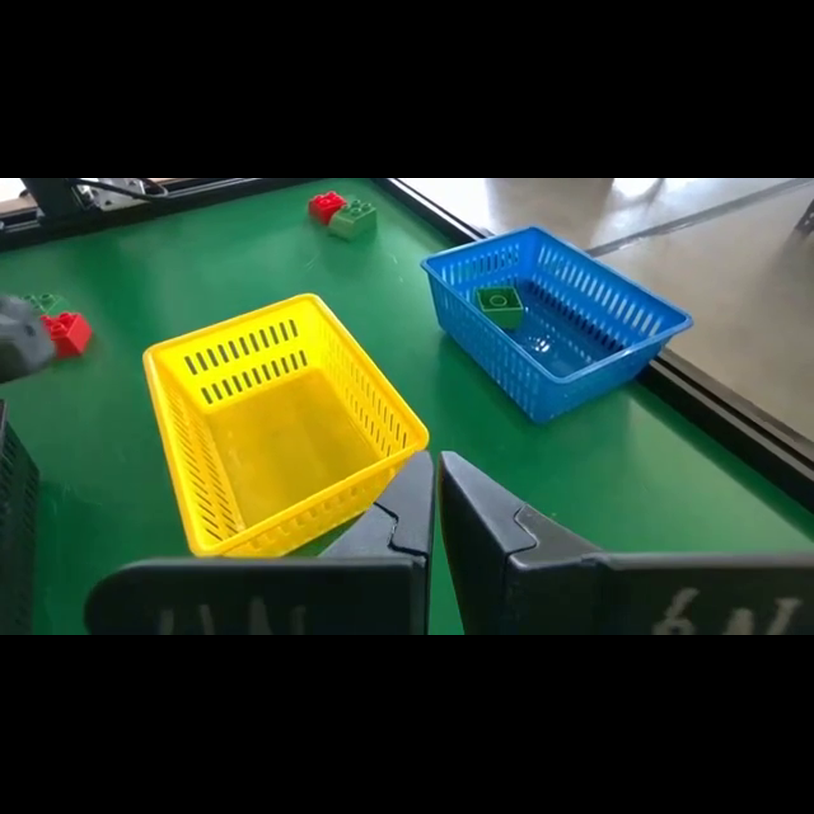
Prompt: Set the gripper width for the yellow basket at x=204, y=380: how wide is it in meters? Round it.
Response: 0.11 m.

